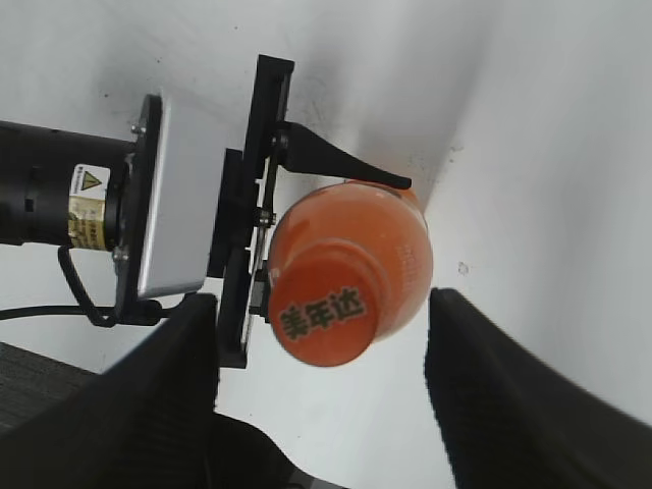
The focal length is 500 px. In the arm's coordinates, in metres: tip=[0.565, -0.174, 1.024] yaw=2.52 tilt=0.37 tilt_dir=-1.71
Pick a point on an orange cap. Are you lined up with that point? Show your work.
Orange cap: at (324, 301)
Going straight down, the gripper lands at: (325, 325)
Error right in the picture ≈ 0.000 m
Error up in the picture ≈ 0.007 m
Picture right, in the arm's axes = (cos(yaw), sin(yaw)) = (cos(2.52), sin(2.52)) = (-0.813, 0.582)
Picture up, in the arm's axes = (-sin(yaw), cos(yaw)) = (-0.582, -0.813)
Move = error right · picture right + error up · picture up = 0.000 · (-0.813, 0.582) + 0.007 · (-0.582, -0.813) = (-0.004, -0.006) m
Target = tip + move = (0.565, -0.174) + (-0.004, -0.006) = (0.561, -0.180) m
Distance to move = √((-0.004)² + (-0.006)²) = 0.007 m
Lined up (within 0.02 m)? 0.007 < 0.02, so yes
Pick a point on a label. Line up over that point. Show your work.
Label: at (87, 203)
Going straight down, the gripper lands at: (325, 325)
Error right in the picture ≈ -0.123 m
Error up in the picture ≈ 0.026 m
Picture right, in the arm's axes = (cos(yaw), sin(yaw)) = (cos(2.52), sin(2.52)) = (-0.813, 0.582)
Picture up, in the arm's axes = (-sin(yaw), cos(yaw)) = (-0.582, -0.813)
Move = error right · picture right + error up · picture up = -0.123 · (-0.813, 0.582) + 0.026 · (-0.582, -0.813) = (0.085, -0.093) m
Target = tip + move = (0.565, -0.174) + (0.085, -0.093) = (0.650, -0.267) m
Distance to move = √(0.085² + (-0.093)²) = 0.126 m
Already lined up (within 0.02 m)? 0.126 ≥ 0.02, so no
